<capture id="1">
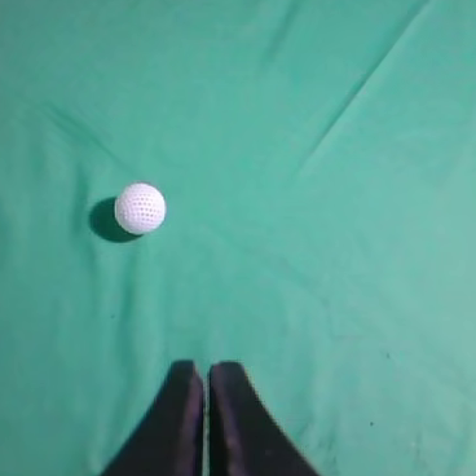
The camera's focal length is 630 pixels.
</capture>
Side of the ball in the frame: left.
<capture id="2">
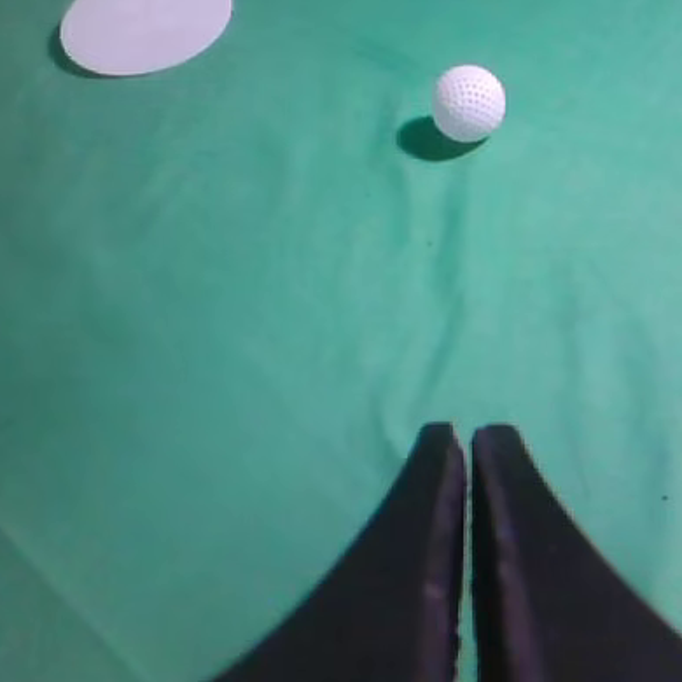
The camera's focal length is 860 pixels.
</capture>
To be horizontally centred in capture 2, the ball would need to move left.
